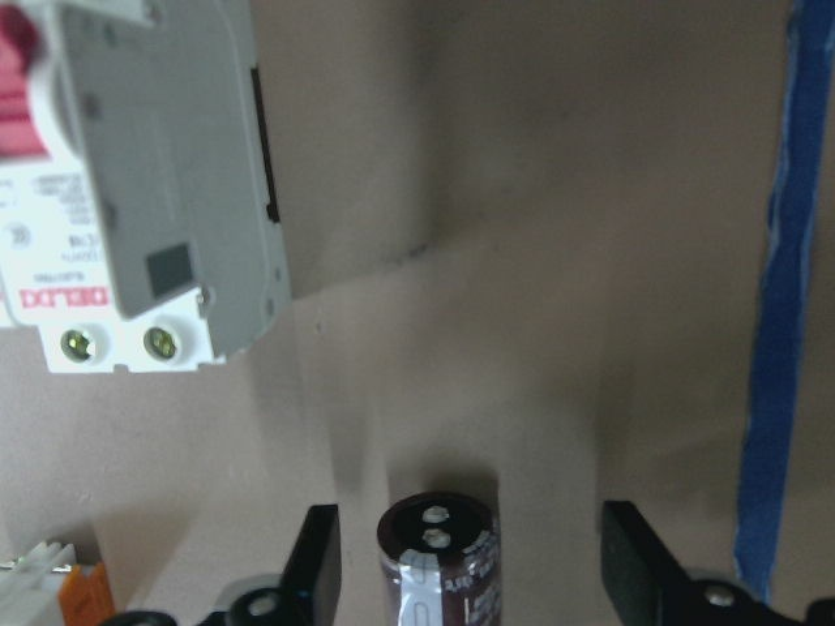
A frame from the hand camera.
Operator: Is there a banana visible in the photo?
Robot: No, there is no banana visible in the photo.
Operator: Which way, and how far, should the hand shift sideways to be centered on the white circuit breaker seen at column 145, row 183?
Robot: left by 5.6 cm
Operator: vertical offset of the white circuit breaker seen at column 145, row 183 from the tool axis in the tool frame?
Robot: up by 8.5 cm
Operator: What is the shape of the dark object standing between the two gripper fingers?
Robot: An upright cylinder
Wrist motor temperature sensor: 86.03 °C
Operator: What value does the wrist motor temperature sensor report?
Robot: The wrist motor temperature sensor reports 86.03 °C.
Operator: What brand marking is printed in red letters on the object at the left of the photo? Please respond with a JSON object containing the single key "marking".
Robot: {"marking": "DELIXI"}
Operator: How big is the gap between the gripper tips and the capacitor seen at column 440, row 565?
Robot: approximately 2.3 cm
